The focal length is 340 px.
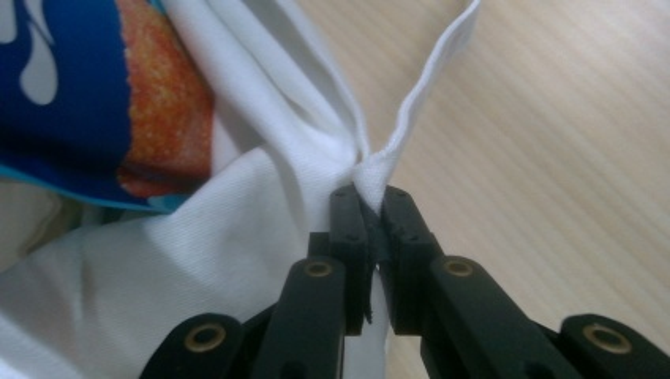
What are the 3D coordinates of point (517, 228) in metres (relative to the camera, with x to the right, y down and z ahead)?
(0.098, 0.020, 0.181)

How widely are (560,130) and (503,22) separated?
2.94 inches

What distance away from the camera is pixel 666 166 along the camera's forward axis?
0.184 m

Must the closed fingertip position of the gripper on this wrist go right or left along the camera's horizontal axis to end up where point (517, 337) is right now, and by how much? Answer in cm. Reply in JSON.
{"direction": "right", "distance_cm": 1.9}

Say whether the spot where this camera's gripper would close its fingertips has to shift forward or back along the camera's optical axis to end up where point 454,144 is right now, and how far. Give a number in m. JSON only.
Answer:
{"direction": "forward", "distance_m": 0.081}

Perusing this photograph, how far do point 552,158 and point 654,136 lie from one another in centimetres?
5.7

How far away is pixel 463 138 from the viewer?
0.194m

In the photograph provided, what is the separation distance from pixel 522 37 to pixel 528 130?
60mm

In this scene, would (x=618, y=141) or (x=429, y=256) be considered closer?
(x=429, y=256)

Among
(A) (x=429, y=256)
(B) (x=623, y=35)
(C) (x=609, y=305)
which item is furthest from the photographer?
(B) (x=623, y=35)

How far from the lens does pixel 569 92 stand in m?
0.196

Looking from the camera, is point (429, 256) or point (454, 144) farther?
point (454, 144)

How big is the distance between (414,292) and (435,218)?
0.372 feet

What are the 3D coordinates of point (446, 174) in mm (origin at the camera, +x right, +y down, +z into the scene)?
(63, -9, 190)

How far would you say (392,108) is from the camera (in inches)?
7.88

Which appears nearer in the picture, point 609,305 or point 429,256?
point 429,256

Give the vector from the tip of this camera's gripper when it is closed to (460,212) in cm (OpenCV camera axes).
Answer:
(6.0, 0.4, 7.3)

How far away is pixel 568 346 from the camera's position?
0.183 feet

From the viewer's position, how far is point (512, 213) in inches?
7.21

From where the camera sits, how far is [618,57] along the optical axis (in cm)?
19.9

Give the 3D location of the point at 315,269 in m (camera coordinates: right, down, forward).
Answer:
(-0.004, 0.017, 0.073)

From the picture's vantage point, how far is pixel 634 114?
7.53 inches

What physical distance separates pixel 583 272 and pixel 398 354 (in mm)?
104

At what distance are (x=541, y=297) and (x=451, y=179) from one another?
0.075 meters

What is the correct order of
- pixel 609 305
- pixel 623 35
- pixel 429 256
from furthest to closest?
pixel 623 35
pixel 609 305
pixel 429 256

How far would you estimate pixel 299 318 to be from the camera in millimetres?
57

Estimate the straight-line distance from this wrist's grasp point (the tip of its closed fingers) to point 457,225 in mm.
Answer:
92
